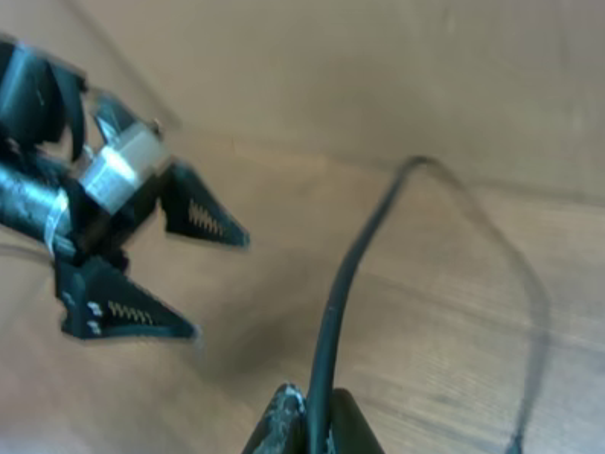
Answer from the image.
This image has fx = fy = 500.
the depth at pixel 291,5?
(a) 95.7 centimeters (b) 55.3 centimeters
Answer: b
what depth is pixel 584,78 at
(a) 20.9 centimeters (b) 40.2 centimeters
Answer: b
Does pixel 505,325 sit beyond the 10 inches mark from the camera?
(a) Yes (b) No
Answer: a
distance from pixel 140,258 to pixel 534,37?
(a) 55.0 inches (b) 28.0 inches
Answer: b
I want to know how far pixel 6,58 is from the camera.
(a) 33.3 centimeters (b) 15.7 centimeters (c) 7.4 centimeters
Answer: a
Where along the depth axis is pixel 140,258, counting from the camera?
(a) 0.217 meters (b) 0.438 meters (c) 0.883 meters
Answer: c
